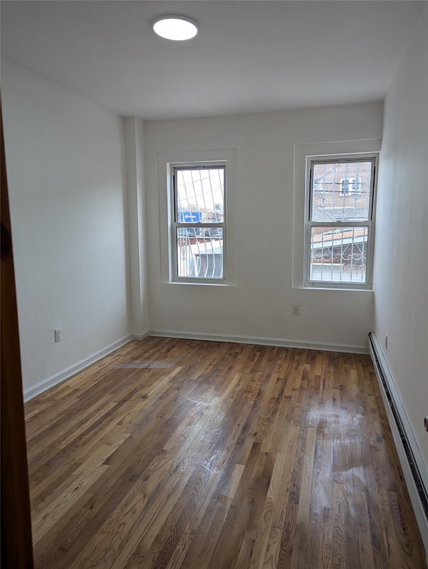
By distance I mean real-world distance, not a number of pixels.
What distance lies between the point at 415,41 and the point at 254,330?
3.14 m

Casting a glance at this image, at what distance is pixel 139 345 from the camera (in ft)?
15.2

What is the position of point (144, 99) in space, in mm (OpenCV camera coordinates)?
(-681, -1803, 3816)

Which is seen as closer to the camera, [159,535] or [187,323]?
[159,535]

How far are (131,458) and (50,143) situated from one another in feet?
8.60

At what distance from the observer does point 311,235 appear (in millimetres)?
4434

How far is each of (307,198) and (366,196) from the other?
0.61 m

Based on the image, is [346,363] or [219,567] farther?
[346,363]

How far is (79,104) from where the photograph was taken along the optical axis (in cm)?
371

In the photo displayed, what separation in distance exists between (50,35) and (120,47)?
45 centimetres

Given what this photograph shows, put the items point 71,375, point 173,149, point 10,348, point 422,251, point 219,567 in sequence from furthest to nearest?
point 173,149 > point 71,375 > point 422,251 > point 219,567 > point 10,348

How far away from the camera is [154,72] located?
3.12 metres

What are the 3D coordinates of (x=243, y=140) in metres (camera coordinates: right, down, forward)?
(0.33, -1.62, 4.41)

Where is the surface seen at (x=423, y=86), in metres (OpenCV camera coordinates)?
(1.19, -1.13, 2.23)

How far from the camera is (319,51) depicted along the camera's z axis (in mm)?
2768

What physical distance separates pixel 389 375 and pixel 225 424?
1324 millimetres

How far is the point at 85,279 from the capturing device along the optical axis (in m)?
3.90

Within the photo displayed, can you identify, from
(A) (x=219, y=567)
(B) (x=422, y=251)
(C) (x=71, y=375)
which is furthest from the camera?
(C) (x=71, y=375)

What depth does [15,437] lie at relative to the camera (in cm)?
62

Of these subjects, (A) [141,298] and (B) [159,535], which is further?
(A) [141,298]

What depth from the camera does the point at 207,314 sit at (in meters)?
4.82

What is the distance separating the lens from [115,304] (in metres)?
4.47

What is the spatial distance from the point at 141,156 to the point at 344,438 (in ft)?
12.2
